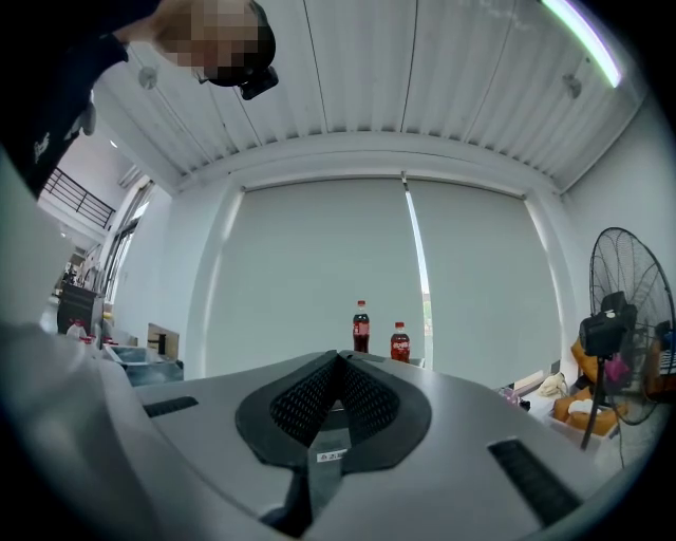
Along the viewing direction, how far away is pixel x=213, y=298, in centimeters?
approximately 114.9 cm
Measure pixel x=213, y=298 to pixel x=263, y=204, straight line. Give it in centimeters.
approximately 99.6 cm
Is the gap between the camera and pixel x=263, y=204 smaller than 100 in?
yes
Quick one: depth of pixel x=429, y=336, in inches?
approximately 37.0 in
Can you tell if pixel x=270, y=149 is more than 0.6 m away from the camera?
yes
